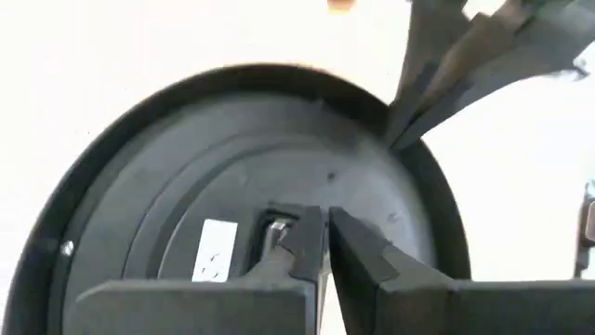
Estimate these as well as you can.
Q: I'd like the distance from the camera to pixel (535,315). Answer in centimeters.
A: The camera is 3.6 cm from pixel (535,315).
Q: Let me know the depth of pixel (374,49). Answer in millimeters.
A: It's roughly 219 mm from the lens.
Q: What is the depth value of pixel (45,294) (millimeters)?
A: Its depth is about 123 mm.
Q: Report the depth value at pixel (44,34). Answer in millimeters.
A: Its depth is about 132 mm.
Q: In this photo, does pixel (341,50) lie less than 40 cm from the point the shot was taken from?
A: yes
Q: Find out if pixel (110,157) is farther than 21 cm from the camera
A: no
